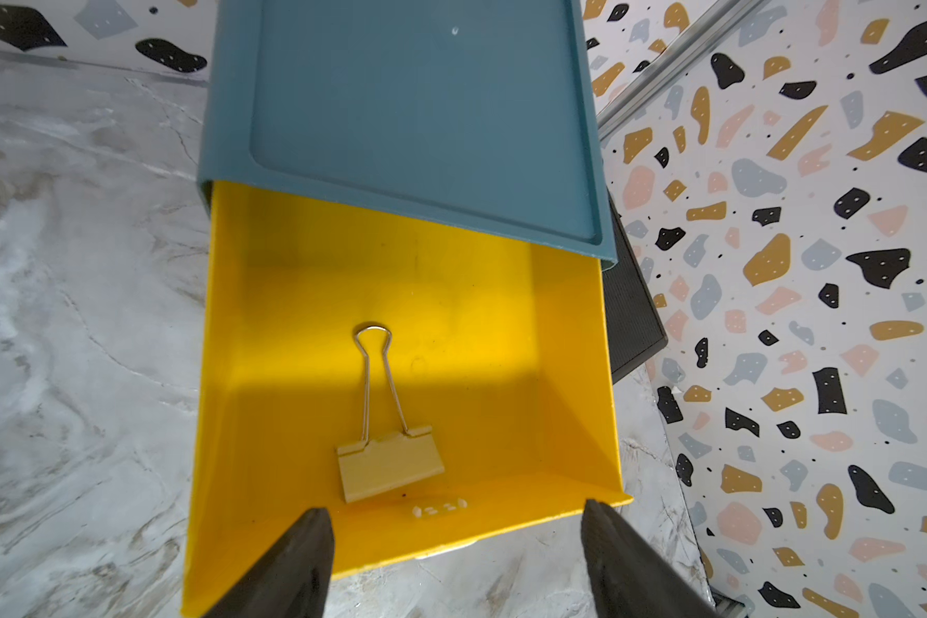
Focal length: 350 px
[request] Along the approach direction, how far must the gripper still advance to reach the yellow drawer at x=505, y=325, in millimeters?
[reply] 130
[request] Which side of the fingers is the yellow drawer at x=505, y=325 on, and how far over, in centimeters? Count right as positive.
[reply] +2.9
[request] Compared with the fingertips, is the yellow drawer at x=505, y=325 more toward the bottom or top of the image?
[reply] top
